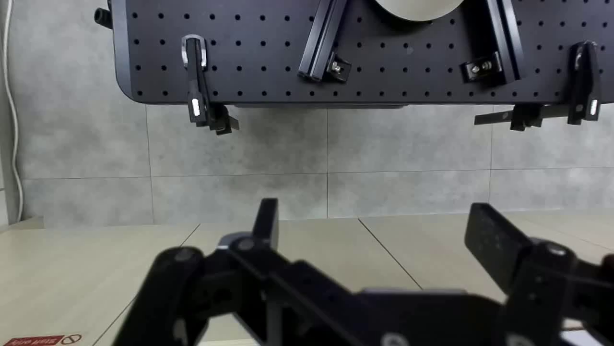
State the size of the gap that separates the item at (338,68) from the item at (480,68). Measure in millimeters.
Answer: about 133 millimetres
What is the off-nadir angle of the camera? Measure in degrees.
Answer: about 9 deg
